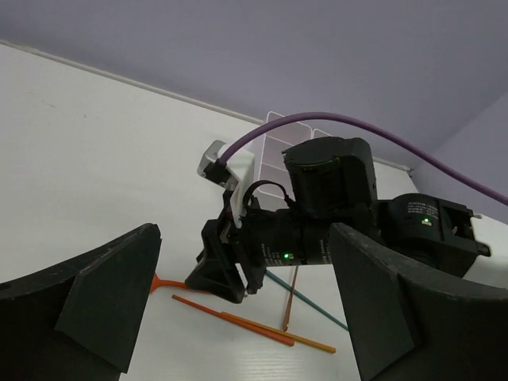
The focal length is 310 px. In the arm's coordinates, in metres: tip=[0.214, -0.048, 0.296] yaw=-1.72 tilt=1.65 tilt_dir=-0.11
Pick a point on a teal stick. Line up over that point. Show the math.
Teal stick: at (288, 287)
Spot straight below the gripper: (137, 377)
Offset right in the picture ≈ 0.203 m
Offset up in the picture ≈ 0.150 m
Picture right, in the arm's axes = (cos(yaw), sin(yaw)) = (cos(-1.72), sin(-1.72)) = (-0.149, -0.989)
Picture up, in the arm's axes = (-sin(yaw), cos(yaw)) = (0.989, -0.149)
Move = offset right × picture right + offset up × picture up = 0.203 × (-0.149, -0.989) + 0.150 × (0.989, -0.149) = (0.118, -0.223) m
Goal = tip + move = (0.214, -0.048) + (0.118, -0.223) = (0.332, -0.271) m
Distance to move = √(0.118² + (-0.223)²) = 0.252 m
Lined up to begin with (within 0.02 m)? 0.252 ≥ 0.02, so no
